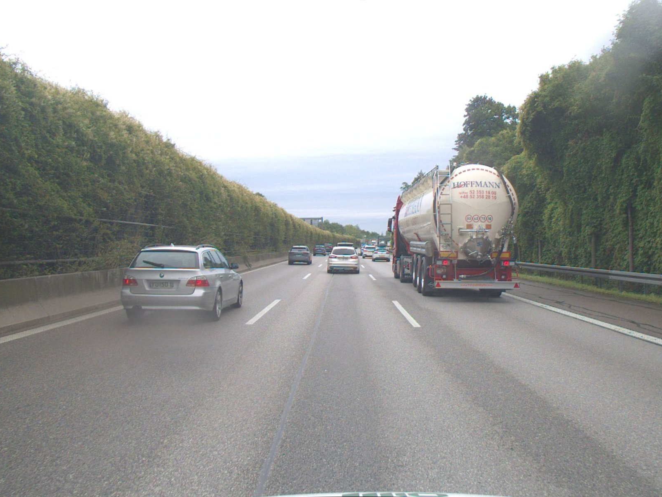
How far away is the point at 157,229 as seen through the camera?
23.7m

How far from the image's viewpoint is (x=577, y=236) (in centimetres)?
3237

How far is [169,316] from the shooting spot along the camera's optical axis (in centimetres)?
1130

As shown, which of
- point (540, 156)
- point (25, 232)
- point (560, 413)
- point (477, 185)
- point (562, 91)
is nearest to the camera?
point (560, 413)

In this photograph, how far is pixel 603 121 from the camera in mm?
25347

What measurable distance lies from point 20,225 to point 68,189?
8.59 ft

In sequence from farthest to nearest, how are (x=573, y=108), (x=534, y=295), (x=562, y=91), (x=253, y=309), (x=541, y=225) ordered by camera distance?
(x=541, y=225)
(x=562, y=91)
(x=573, y=108)
(x=534, y=295)
(x=253, y=309)

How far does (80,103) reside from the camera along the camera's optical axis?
16892 mm

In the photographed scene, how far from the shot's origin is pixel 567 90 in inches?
1103

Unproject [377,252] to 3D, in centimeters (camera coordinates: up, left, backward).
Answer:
(-33, -466, -6669)

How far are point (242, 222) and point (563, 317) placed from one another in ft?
94.2

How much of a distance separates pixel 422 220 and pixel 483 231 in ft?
14.8

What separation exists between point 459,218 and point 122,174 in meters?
9.55

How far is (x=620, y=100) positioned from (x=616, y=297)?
755 centimetres

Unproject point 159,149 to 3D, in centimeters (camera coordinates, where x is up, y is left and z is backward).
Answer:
(329, 599, -2363)

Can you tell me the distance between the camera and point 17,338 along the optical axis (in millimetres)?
11012

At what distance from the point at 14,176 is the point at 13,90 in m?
1.54

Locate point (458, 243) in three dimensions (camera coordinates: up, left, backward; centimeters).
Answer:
(13, -339, -1762)

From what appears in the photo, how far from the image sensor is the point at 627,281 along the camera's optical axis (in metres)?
25.1

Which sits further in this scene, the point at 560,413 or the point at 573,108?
the point at 573,108

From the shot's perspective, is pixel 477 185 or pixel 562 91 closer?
pixel 477 185

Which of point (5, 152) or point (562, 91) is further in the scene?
point (562, 91)

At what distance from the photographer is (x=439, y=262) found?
1949 centimetres
